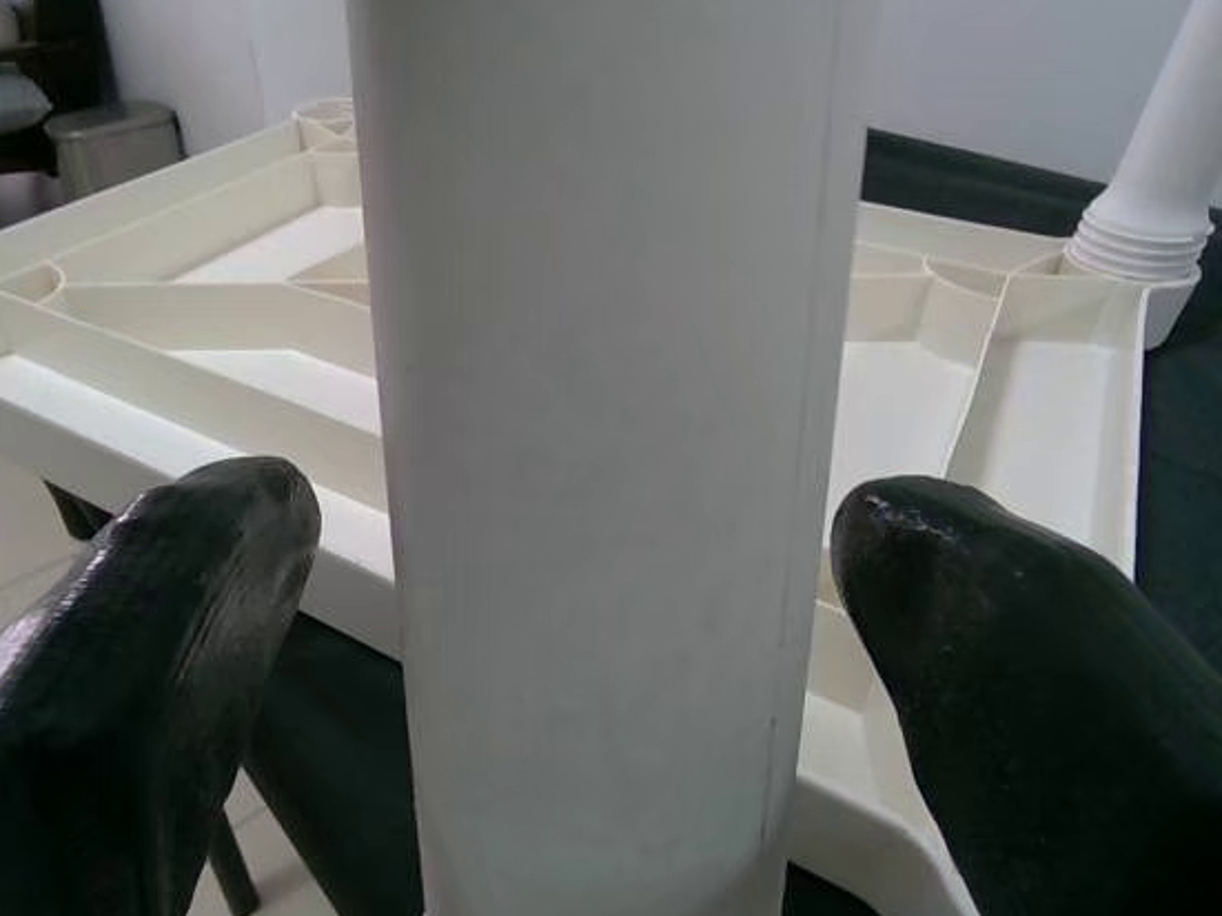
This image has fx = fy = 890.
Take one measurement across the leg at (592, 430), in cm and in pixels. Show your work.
Real span ≈ 3.8 cm
Edge pixels: (384, 430), (832, 430)
Span in the image = 832 − 384 = 448 px
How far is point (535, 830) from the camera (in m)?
0.084
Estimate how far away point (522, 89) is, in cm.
6.0
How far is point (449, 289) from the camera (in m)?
0.069
